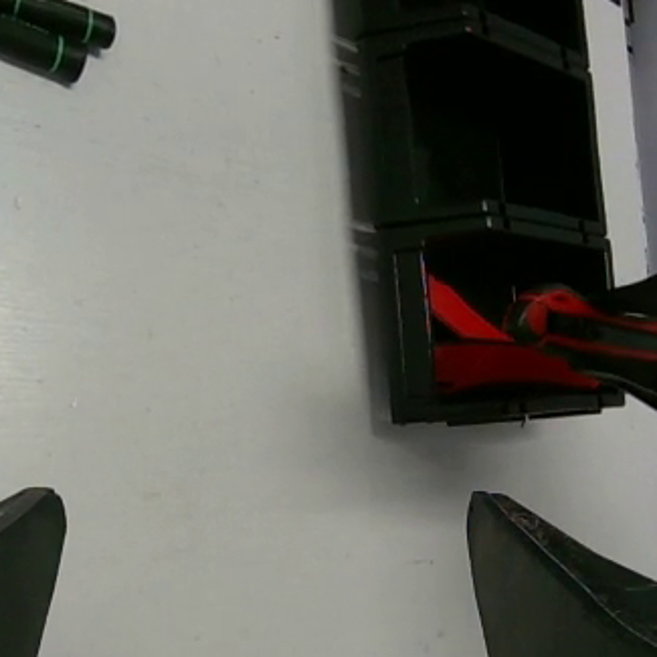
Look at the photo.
> Determine the left-right offset of the black-and-green precision screwdriver located at x=15, y=41 from the fingertips.
4.9 in left to line up with the black-and-green precision screwdriver located at x=15, y=41.
> Along the gripper's pointing direction, would the black-and-green precision screwdriver located at x=15, y=41 lie beyond a 25 in advance?
No
